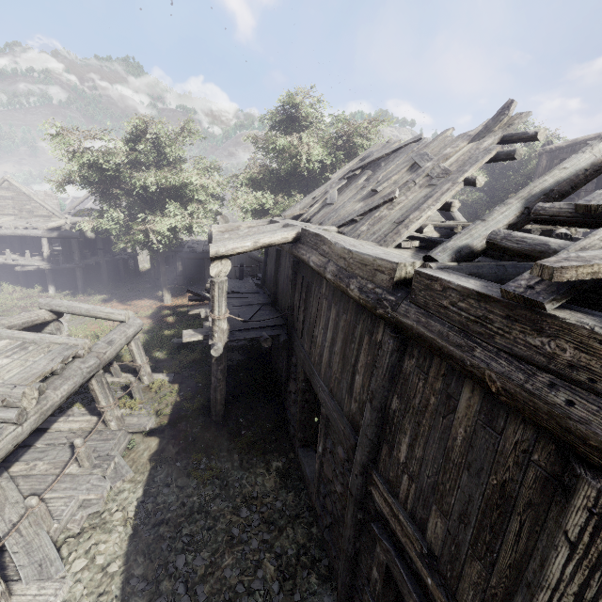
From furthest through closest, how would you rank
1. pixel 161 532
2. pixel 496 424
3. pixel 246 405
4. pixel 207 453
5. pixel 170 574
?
pixel 246 405 → pixel 207 453 → pixel 161 532 → pixel 170 574 → pixel 496 424

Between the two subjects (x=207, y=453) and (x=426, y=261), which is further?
(x=207, y=453)

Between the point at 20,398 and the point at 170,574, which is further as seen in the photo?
the point at 170,574

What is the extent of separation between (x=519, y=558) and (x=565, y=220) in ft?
9.96

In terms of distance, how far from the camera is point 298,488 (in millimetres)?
8148

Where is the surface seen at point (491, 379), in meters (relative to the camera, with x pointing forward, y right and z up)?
(2.51, 1.59, -0.65)

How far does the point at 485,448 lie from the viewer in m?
2.65

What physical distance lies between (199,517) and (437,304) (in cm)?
765

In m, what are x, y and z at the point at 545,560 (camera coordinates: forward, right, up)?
(2.07, 1.68, -1.78)

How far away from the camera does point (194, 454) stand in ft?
27.8

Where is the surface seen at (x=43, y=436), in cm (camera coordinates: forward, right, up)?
(803, -686, -363)

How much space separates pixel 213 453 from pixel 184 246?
21032 mm

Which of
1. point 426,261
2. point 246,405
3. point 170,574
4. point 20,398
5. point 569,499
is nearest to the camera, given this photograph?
point 569,499

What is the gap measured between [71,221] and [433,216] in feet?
89.0

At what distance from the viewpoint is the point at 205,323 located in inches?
378

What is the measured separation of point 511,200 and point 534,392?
2916 mm

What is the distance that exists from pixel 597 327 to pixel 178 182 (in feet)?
56.1

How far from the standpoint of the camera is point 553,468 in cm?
213

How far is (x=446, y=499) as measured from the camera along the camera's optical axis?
10.1 ft

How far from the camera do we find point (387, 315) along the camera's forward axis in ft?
13.2

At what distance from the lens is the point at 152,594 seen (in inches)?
234

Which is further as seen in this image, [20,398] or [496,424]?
[20,398]

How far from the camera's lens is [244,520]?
730 centimetres
